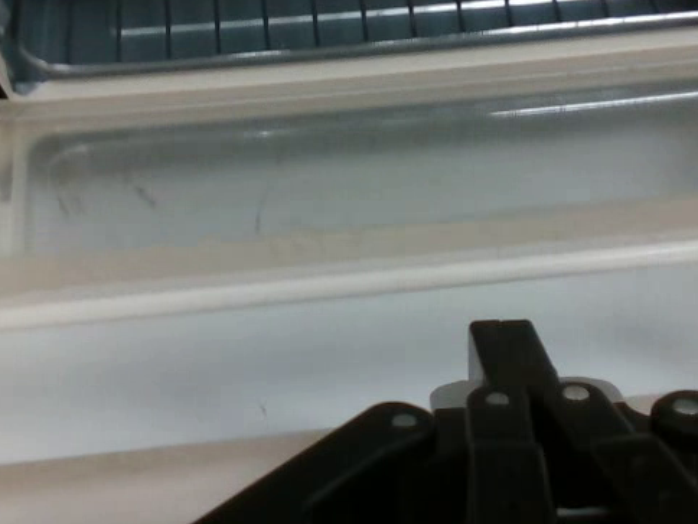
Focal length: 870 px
<question>Looking at this photo, what's the depth of the spot at column 185, row 397?</question>
<answer>approx. 41.2 cm</answer>
<question>Give the depth of the spot at column 121, row 328 relative to the camera.</question>
<answer>approx. 42.3 cm</answer>
<question>I need to know which is nearer the camera, the spot at column 581, row 153 or the spot at column 664, row 501.</question>
<answer>the spot at column 664, row 501</answer>
